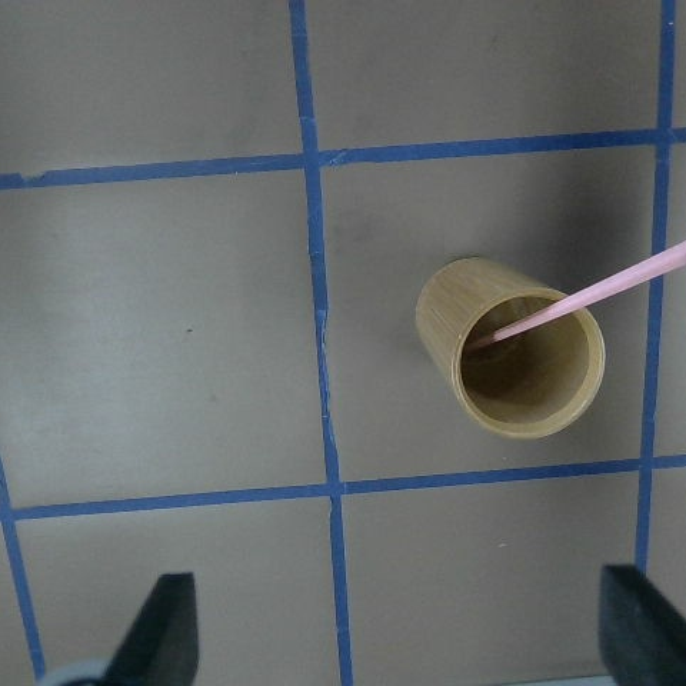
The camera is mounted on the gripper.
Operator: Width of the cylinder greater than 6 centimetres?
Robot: Yes
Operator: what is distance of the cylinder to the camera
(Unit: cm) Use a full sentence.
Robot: Measured from the camera, the cylinder is 41.1 centimetres away.
